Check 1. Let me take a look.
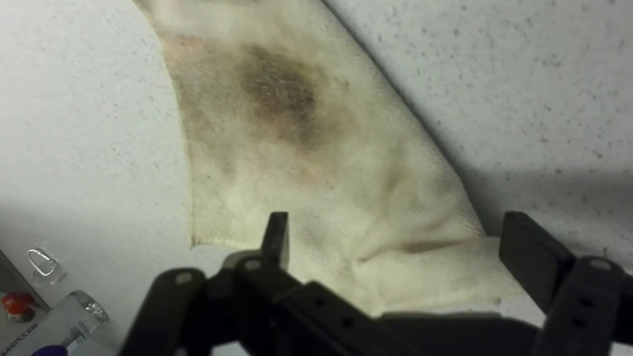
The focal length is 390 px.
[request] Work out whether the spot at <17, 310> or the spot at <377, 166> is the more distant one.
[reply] The spot at <17, 310>.
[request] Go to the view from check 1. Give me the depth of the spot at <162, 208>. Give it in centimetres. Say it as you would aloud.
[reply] Thirty-eight centimetres.
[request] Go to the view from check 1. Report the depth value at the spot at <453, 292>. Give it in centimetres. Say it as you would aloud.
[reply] Nineteen centimetres.
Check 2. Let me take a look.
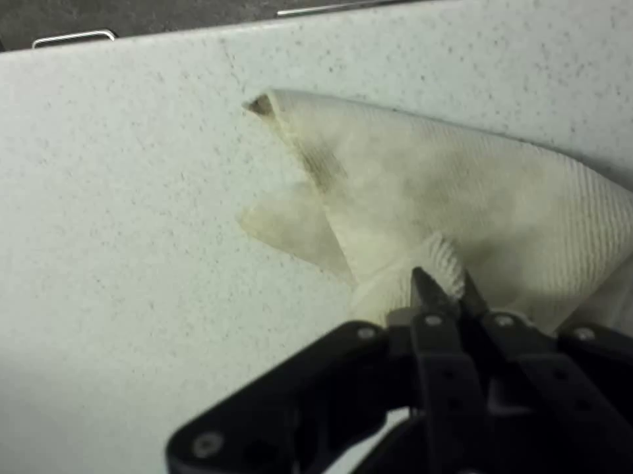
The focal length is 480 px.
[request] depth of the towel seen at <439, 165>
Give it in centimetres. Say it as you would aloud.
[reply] Twenty-two centimetres.
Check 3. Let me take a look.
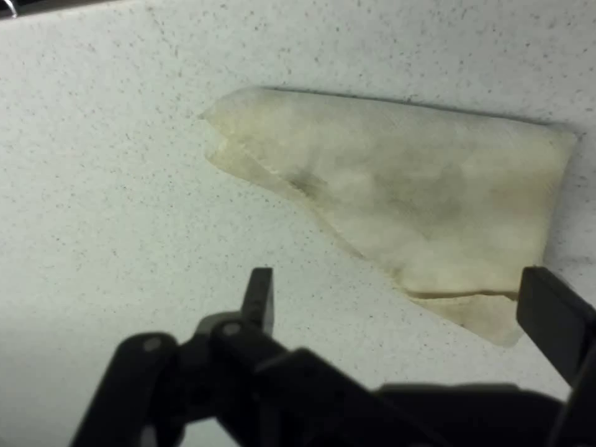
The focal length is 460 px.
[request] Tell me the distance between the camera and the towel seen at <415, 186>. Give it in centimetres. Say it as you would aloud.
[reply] Twenty-eight centimetres.
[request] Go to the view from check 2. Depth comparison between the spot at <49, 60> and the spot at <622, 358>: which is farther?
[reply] The spot at <49, 60>.
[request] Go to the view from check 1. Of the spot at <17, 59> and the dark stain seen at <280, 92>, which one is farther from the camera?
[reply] The spot at <17, 59>.
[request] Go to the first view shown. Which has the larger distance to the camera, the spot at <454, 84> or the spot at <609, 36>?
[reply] The spot at <454, 84>.
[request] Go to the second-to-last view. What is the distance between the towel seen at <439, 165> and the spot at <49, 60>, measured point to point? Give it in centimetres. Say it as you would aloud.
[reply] Twenty-five centimetres.
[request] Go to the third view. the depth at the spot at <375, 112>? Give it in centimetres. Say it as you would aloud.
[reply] Twenty-six centimetres.
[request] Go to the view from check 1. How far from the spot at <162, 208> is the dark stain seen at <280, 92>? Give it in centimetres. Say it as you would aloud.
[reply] Twenty-one centimetres.
